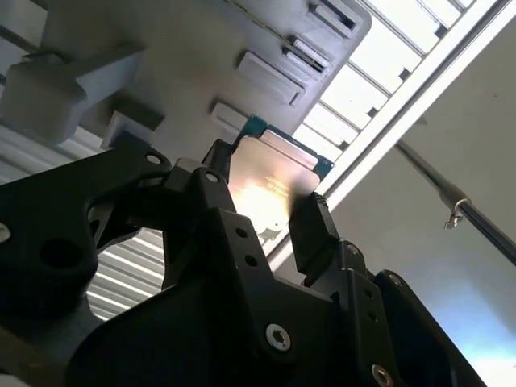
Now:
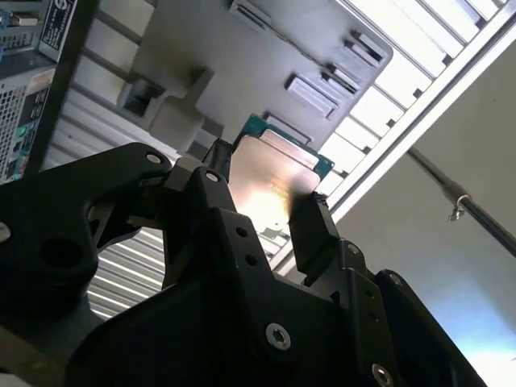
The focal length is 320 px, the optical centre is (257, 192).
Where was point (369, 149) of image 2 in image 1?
[347, 144]
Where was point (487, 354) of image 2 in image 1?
[487, 360]
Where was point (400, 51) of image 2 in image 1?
[380, 19]
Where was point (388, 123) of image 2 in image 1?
[369, 113]
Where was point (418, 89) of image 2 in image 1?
[404, 69]
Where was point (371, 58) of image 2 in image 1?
[342, 26]
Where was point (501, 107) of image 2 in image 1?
[502, 103]
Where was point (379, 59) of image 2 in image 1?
[352, 26]
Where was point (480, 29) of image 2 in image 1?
out of view
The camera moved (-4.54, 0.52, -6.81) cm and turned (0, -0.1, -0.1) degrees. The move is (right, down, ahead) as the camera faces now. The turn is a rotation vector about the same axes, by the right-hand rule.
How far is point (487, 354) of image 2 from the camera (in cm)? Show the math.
In image 1: (487, 360)
Lens distortion: small
With the camera's turn undone = (487, 360) rotated by (0, 0.1, 0.1) degrees = (488, 361)
Shift in y = 361 − 354 = 7 px, too small to triangulate
Estimated depth ≈ 207.2 cm
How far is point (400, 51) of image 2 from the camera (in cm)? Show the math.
In image 1: (380, 19)
Lens distortion: small
With the camera's turn undone = (380, 19) rotated by (0, 0.1, 0.1) degrees = (381, 19)
Shift in y = 19 − 51 = -32 px
Pixels from centre = 19 − 192 = -173 px
Depth = (focal length × move down − pixels from centre × move ahead) ÷ shift = (320 × 0.52 − (-173) × (-6.81)) ÷ (-32) = (166.4 − 1178.13) ÷ (-32) = -1011.73 ÷ (-32) = 31.6 cm
